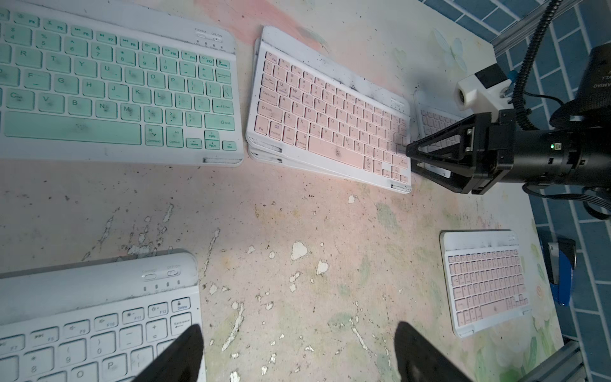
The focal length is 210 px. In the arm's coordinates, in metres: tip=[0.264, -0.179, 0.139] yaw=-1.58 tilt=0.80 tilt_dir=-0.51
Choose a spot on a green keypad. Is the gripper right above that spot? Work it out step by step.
Green keypad: pixel (49, 101)
Spot straight below the gripper: (242, 281)
Offset right in the image ≈ -0.158 m
Offset up in the image ≈ 0.137 m
Image right, in the arm's axes = (cos(yaw), sin(yaw)) = (cos(-1.58), sin(-1.58)) = (-0.009, -1.000)
Image up, in the arm's axes = (-sin(yaw), cos(yaw)) = (1.000, -0.009)
Move = offset right × image right + offset up × image up = -0.158 × (-0.009, -1.000) + 0.137 × (1.000, -0.009) = (0.138, 0.157) m
New position = tip + move = (0.264, -0.179) + (0.138, 0.157) = (0.402, -0.022) m
Length of the move = √(0.138² + 0.157²) = 0.209 m
Lined up (within 0.02 m)? 0.209 ≥ 0.02, so no
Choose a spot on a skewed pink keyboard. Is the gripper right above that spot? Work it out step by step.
Skewed pink keyboard: pixel (319, 118)
Spot straight below the gripper: (242, 281)
Offset right in the image ≈ 0.079 m
Offset up in the image ≈ 0.175 m
Image right, in the arm's axes = (cos(yaw), sin(yaw)) = (cos(-1.58), sin(-1.58)) = (-0.009, -1.000)
Image up, in the arm's axes = (-sin(yaw), cos(yaw)) = (1.000, -0.009)
Move = offset right × image right + offset up × image up = 0.079 × (-0.009, -1.000) + 0.175 × (1.000, -0.009) = (0.174, -0.081) m
New position = tip + move = (0.264, -0.179) + (0.174, -0.081) = (0.438, -0.260) m
Length of the move = √(0.174² + (-0.081)²) = 0.192 m
Lined up (within 0.02 m)? 0.192 ≥ 0.02, so no
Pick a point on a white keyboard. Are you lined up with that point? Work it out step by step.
White keyboard: pixel (90, 321)
Spot straight below the gripper: (242, 281)
Offset right in the image ≈ -0.111 m
Offset up in the image ≈ -0.021 m
Image right, in the arm's axes = (cos(yaw), sin(yaw)) = (cos(-1.58), sin(-1.58)) = (-0.009, -1.000)
Image up, in the arm's axes = (-sin(yaw), cos(yaw)) = (1.000, -0.009)
Move = offset right × image right + offset up × image up = -0.111 × (-0.009, -1.000) + (-0.021) × (1.000, -0.009) = (-0.020, 0.111) m
New position = tip + move = (0.264, -0.179) + (-0.020, 0.111) = (0.244, -0.068) m
Length of the move = √((-0.020)² + 0.111²) = 0.113 m
Lined up (within 0.02 m)? 0.113 ≥ 0.02, so no
